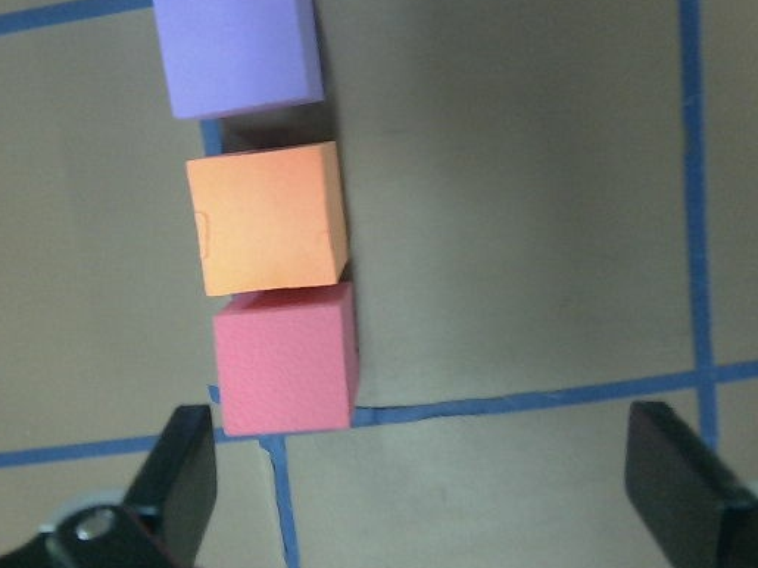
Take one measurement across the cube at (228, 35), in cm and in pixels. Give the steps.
True span ≈ 6.9 cm
Opposite edges: (160, 47), (314, 21)
Span in pixels = √((314 - 160)² + (47 - 21)²) = 156 px
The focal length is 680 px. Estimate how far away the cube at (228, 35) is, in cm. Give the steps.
Distance from the camera = focal length · true span / span in pixels = 680 · 6.9 / 156 = 30.1 cm
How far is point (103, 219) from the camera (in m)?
0.367
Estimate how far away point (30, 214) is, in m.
0.367
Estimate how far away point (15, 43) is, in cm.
35.2
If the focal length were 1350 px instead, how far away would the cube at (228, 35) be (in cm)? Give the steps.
Distance from the camera = focal length · true span / span in pixels = 1350 · 6.9 / 156 = 59.7 cm
